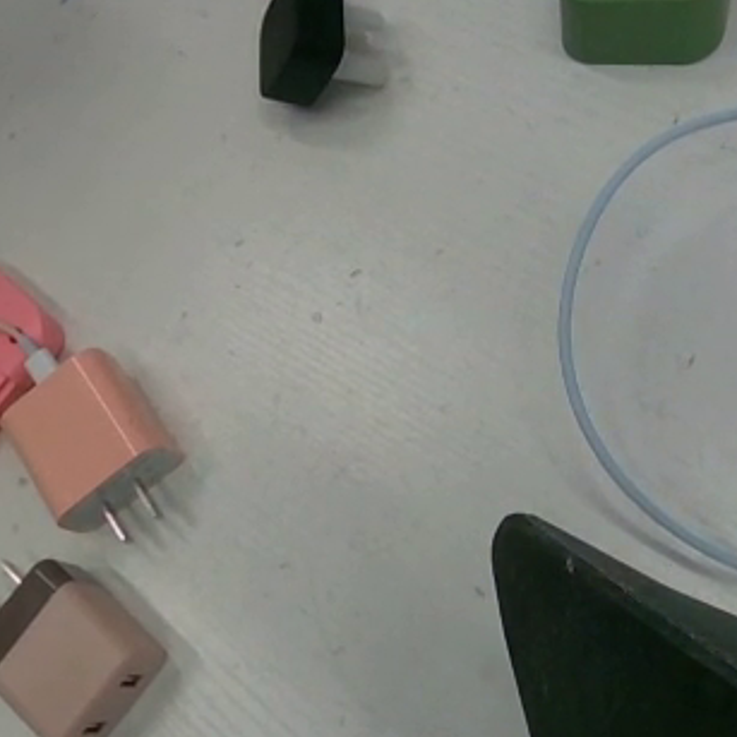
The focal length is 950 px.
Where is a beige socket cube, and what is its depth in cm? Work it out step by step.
Location: (63, 651)
Opposite edges: (11, 601), (124, 715)
Apparent span = √((124 − 11)² + (715 − 601)²) = 161 px
Actual span ≈ 4.8 cm
Depth = focal length × actual span ÷ apparent span = 950 × 4.8 ÷ 161 = 28.3 cm
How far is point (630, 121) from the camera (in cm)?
28.3
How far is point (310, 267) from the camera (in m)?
0.310
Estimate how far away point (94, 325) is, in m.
0.336
